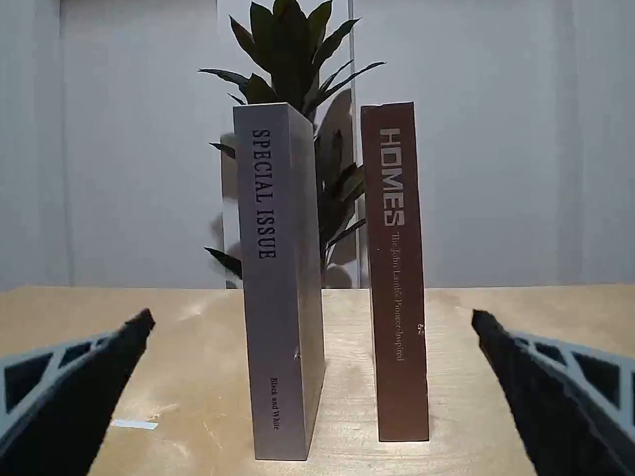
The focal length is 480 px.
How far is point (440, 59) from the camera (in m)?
1.870
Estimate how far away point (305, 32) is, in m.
1.446
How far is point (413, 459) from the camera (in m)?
0.356
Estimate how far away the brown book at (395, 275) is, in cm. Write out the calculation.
Actual size ≈ 26.9 cm
Edge pixels: (386, 104), (405, 440)
Size in pixels = √((405 - 386)² + (440 - 104)²) = 337 px
Depth = focal length · actual size / size in pixels = 480 · 26.9 / 337 = 38.3 cm
